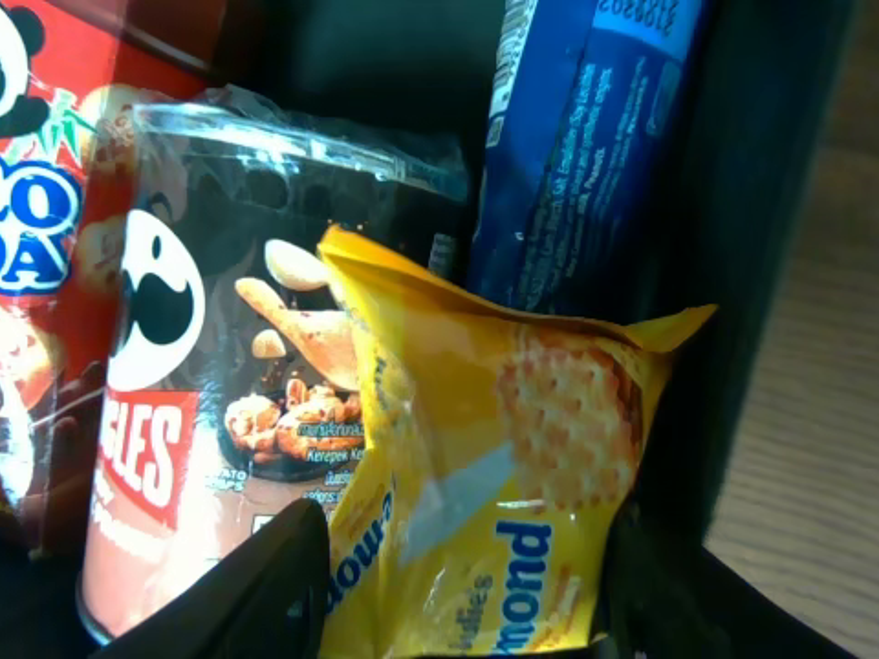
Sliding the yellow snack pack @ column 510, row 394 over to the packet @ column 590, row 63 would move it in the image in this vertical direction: up.
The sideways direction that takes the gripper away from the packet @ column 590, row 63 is left.
